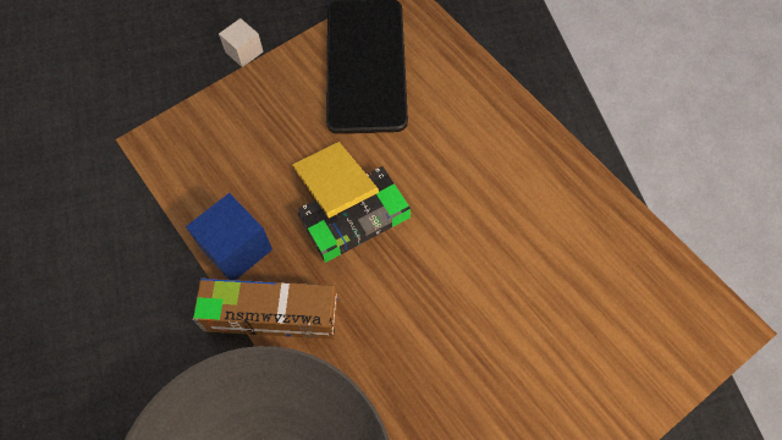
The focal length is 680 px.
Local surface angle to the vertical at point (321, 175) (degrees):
69
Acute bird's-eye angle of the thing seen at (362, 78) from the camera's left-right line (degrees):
88
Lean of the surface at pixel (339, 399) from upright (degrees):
39
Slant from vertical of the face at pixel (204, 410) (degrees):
44
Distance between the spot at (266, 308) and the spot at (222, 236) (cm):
6.4
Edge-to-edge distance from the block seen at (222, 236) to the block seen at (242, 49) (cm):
15.4
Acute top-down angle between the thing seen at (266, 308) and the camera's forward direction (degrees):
85
